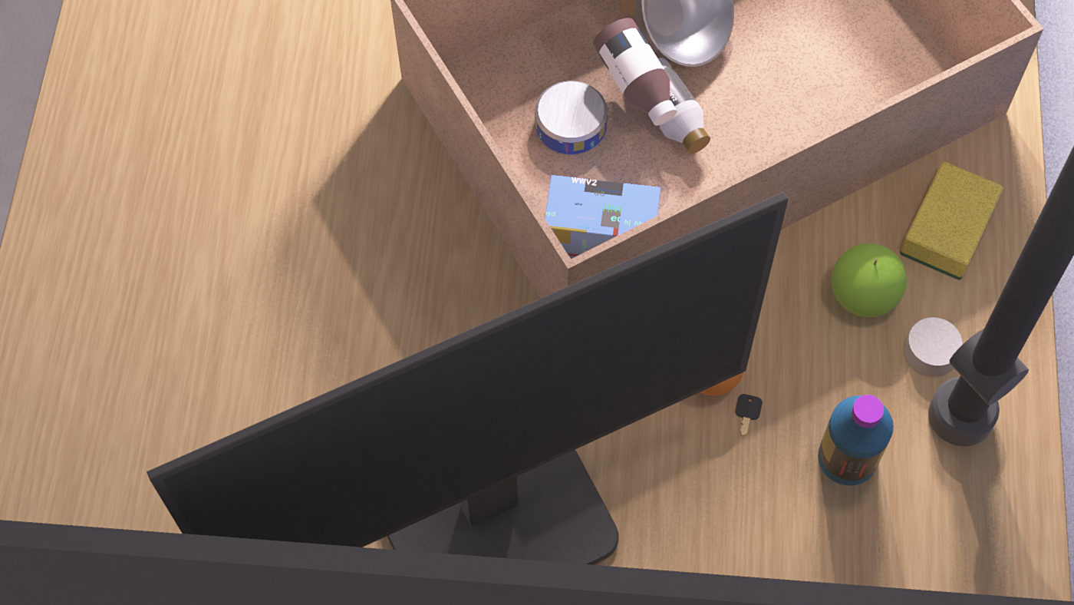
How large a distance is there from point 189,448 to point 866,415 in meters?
0.72

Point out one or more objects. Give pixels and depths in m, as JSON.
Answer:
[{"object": "monitor", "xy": [493, 414], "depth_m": 1.503}, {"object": "cap", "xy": [932, 345], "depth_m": 1.831}]

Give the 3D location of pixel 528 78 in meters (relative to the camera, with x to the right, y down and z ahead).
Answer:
(-0.010, -0.268, 2.020)

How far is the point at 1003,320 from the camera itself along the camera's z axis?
1.57 m

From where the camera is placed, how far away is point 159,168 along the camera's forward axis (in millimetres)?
1972

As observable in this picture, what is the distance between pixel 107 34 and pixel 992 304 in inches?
43.24

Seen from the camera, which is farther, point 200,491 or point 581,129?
point 581,129

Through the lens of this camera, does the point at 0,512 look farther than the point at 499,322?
Yes

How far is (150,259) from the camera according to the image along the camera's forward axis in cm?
191.8

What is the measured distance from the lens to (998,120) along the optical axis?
199.1 centimetres

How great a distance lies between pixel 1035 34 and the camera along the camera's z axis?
184.5cm

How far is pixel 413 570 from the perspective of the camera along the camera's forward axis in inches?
49.82

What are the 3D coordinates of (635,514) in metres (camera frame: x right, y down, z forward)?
(0.104, 0.223, 1.776)

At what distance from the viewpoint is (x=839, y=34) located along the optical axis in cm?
204.5

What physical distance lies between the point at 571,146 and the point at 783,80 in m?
0.28

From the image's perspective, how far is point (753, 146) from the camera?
1.98m

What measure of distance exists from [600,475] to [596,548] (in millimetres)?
85

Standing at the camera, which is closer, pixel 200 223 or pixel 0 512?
pixel 0 512
